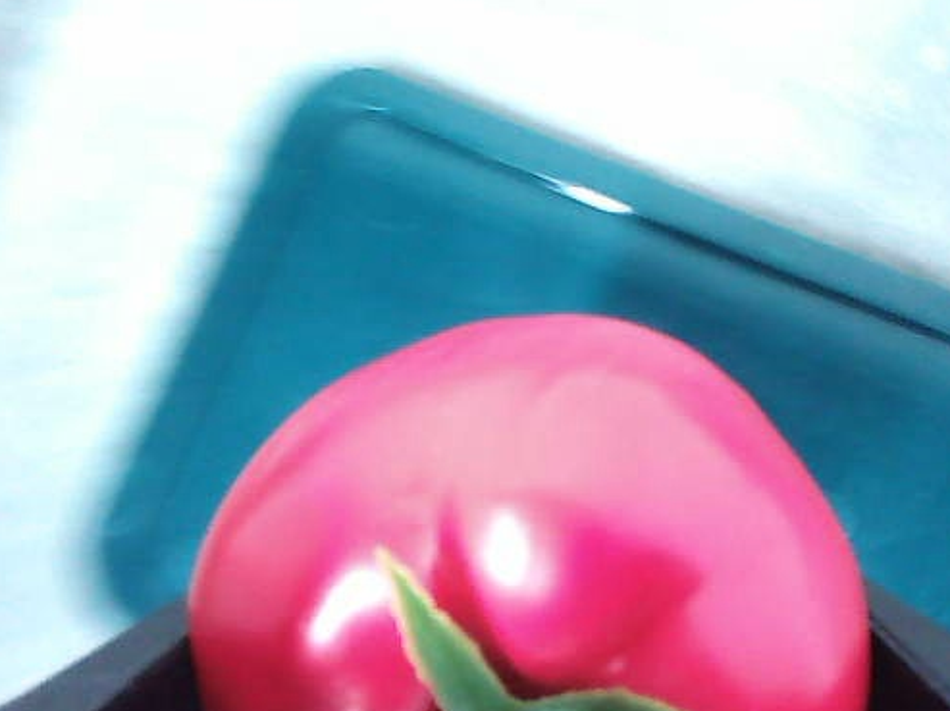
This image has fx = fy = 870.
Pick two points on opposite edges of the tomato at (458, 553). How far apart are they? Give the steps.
Physical span ≈ 7.1 cm
Endpoints: (222, 508), (866, 631)
Apparent span = √((866 - 222)² + (631 - 508)²) = 656 px
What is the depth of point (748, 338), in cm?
21.2
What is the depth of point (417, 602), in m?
0.08
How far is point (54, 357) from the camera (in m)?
0.24
